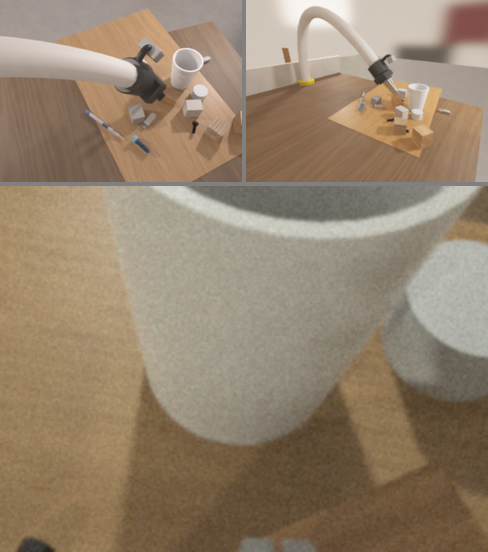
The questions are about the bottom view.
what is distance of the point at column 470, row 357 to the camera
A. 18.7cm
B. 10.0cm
A
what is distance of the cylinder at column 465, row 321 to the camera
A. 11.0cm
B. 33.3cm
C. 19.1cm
C
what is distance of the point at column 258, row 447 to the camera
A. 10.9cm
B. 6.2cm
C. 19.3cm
C
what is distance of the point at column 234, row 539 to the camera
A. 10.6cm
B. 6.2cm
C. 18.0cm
C
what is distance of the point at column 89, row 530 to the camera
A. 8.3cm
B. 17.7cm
B
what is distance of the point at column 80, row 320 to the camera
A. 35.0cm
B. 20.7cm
B
